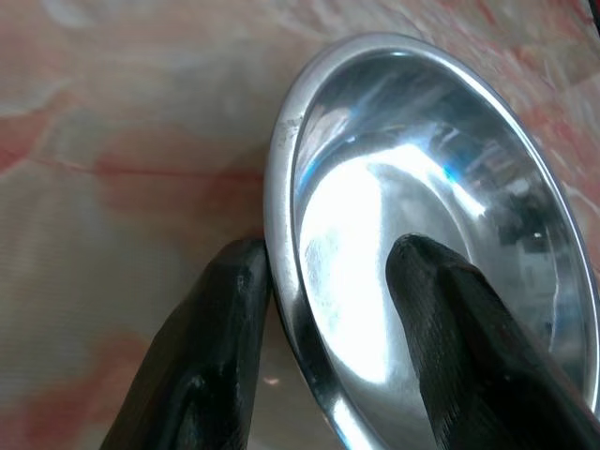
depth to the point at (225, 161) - 151 millimetres
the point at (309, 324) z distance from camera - 86 millimetres
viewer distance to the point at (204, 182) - 144 millimetres
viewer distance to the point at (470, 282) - 73 millimetres
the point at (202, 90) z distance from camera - 159 millimetres
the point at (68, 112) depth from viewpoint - 129 millimetres
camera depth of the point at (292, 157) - 100 millimetres
